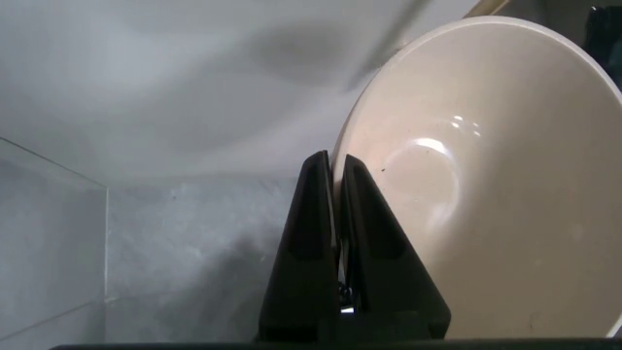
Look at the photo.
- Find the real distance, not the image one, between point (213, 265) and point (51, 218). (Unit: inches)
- 12.9 in
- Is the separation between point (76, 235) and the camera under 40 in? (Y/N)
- Y
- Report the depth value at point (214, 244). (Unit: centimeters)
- 72.5 cm
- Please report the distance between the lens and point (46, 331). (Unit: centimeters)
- 46.8 cm
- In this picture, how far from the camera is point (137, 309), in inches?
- 26.6 in
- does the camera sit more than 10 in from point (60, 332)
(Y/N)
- Y
